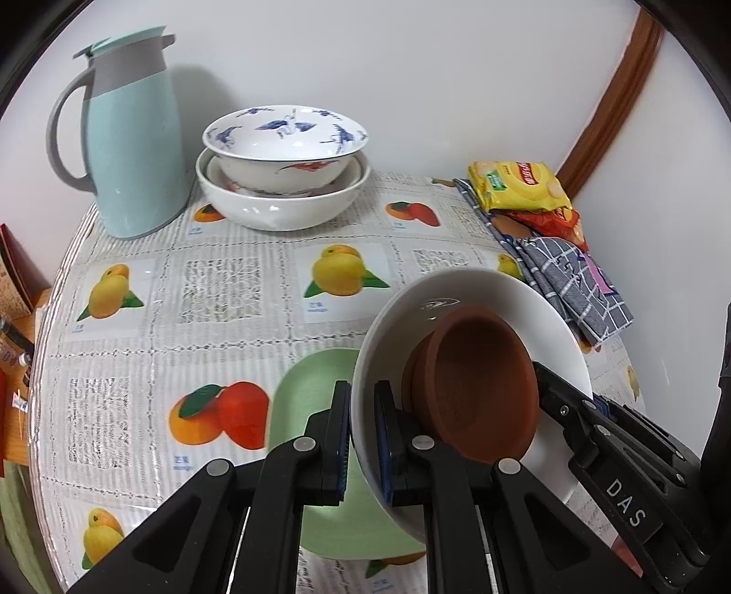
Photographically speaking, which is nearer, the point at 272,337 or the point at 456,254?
the point at 272,337

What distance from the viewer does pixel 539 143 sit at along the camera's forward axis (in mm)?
440

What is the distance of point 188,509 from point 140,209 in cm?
31.1

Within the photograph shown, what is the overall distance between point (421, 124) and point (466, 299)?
39.7 centimetres

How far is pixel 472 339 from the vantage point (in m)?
0.122

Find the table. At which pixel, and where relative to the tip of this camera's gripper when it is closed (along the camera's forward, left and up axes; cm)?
(219,293), offset (10.2, 12.8, 5.7)

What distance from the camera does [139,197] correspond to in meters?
0.208

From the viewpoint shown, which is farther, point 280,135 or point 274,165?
point 280,135

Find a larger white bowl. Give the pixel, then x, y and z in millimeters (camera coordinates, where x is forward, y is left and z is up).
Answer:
(283, 206), at (225, 67, 98)

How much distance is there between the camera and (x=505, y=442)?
0.106m

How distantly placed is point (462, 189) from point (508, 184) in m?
0.094

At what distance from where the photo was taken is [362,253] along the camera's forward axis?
0.295 metres

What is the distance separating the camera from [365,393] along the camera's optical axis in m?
0.095

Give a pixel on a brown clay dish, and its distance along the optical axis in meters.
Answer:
(480, 379), 0.125 meters

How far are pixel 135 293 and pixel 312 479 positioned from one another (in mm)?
256

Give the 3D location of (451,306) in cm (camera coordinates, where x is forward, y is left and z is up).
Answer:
(12.9, -4.3, 0.6)

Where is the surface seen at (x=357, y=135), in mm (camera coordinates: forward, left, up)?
(272, 4, 207)

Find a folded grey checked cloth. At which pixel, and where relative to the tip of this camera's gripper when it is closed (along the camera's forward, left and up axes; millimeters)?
(576,288), offset (170, -295, 75)

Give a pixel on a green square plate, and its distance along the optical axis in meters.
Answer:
(311, 389), 0.186 meters

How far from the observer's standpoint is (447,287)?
0.122 m

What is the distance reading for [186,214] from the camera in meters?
0.276

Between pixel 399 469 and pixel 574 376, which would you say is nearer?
pixel 399 469

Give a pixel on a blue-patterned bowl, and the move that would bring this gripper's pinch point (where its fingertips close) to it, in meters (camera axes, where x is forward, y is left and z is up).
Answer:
(286, 146), offset (0.182, 0.099, 0.261)
